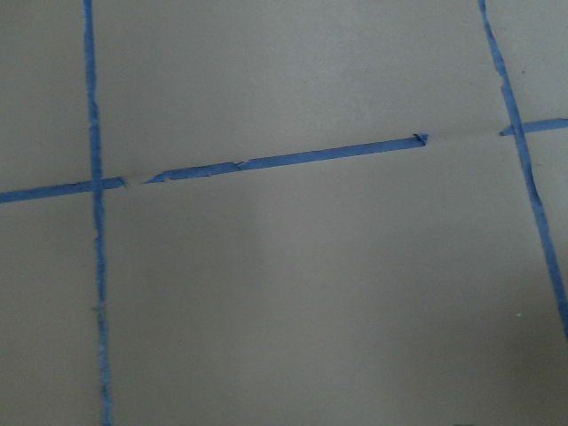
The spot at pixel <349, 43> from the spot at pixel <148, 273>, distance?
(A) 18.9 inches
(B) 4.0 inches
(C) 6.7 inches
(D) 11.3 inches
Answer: (D) 11.3 inches
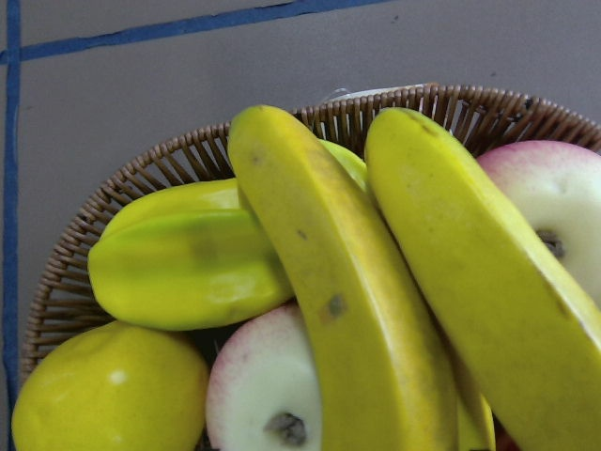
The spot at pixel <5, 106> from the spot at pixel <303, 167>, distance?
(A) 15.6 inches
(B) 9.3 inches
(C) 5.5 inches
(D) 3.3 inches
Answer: (B) 9.3 inches
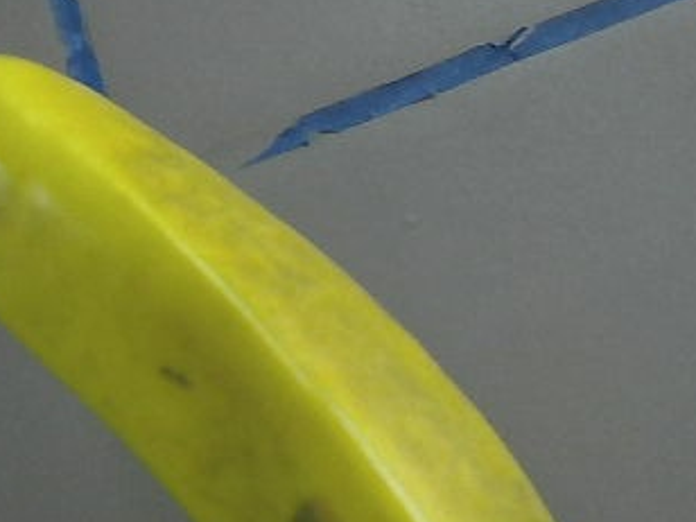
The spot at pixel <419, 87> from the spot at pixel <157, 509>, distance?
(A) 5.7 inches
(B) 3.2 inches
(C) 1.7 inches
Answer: (A) 5.7 inches
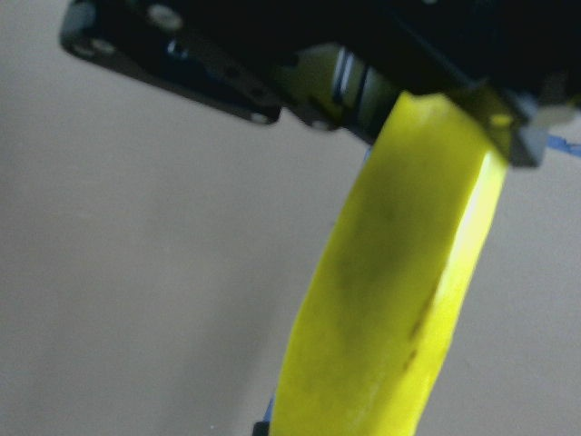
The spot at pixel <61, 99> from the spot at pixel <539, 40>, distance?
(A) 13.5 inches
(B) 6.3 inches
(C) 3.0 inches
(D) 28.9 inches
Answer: (A) 13.5 inches
